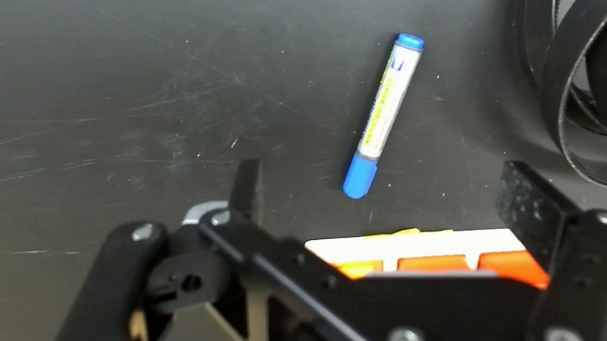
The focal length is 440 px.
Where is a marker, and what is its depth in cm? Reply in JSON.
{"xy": [409, 45], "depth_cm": 28.7}
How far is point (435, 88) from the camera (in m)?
0.32
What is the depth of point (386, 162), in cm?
34.5
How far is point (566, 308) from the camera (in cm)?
7.6
